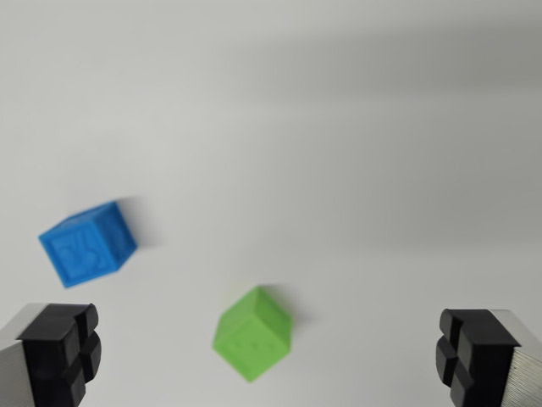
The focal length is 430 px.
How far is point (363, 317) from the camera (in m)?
0.448
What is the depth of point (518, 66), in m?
0.377
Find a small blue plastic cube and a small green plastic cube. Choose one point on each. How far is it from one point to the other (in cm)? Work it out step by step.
Small blue plastic cube: at (89, 245), depth ≈ 38.0 cm
Small green plastic cube: at (252, 334), depth ≈ 39.7 cm
Offset in the image plane ≈ 16.6 cm
Depth offset = 39.7 - 38.0 = 1.7 cm
Total distance = √(offset in the image plane² + depth offset²) = √(16.6² + 1.7²) = 16.7 cm
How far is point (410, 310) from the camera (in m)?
0.445
